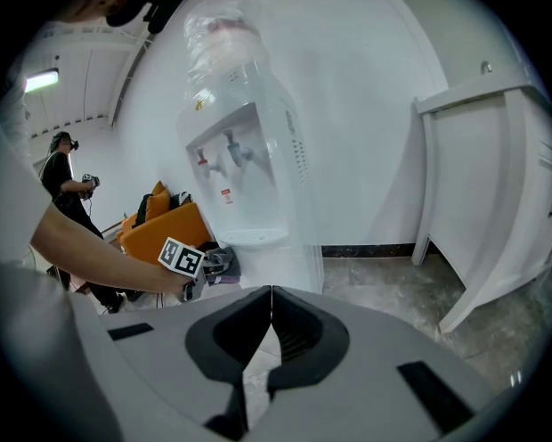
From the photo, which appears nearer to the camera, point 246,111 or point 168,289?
point 246,111

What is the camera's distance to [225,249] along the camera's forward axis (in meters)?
0.407

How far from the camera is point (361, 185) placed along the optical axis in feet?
1.804

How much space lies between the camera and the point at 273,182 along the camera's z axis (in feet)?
0.944

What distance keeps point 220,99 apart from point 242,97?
0.185 ft

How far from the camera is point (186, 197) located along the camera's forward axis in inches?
42.21

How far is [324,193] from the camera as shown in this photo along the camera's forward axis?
63.5cm

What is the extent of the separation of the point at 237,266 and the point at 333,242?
1.789ft

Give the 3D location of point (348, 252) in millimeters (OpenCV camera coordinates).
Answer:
(421, 185, 717)

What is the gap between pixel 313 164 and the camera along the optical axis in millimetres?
593

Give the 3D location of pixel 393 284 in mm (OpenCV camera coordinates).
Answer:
(557, 305, 481)

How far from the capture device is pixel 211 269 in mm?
357

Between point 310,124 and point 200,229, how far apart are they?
1.168 metres

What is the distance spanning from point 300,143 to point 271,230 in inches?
10.85

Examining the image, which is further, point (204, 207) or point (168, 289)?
point (204, 207)

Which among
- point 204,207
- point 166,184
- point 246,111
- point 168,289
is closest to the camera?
point 246,111

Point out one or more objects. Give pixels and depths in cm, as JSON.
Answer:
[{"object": "cloth", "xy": [232, 263], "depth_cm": 43.2}, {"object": "dispenser", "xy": [251, 160], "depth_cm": 28.3}]

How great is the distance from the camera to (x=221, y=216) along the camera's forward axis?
0.400 m
